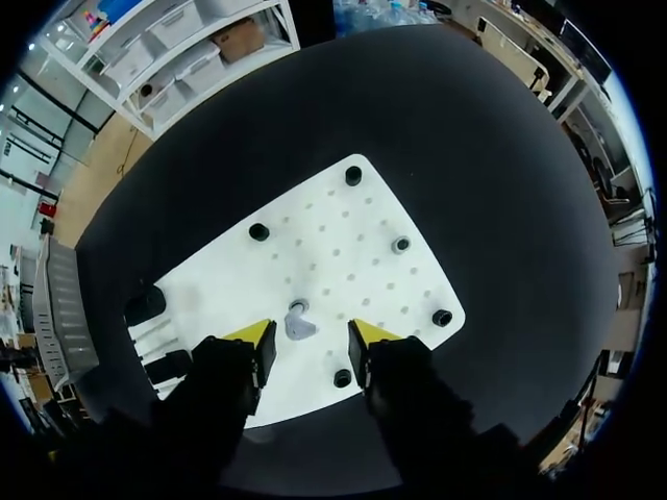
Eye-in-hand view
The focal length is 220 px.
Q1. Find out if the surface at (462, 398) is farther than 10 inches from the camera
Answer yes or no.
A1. No

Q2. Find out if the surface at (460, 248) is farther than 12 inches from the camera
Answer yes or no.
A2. No

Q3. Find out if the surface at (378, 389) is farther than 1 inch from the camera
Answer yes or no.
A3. Yes

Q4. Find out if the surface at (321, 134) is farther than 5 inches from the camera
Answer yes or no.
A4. Yes

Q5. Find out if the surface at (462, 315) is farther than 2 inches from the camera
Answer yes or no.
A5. Yes

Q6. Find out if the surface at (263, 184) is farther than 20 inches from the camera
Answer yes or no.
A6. No

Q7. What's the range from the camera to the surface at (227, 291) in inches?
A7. About 6.2 inches

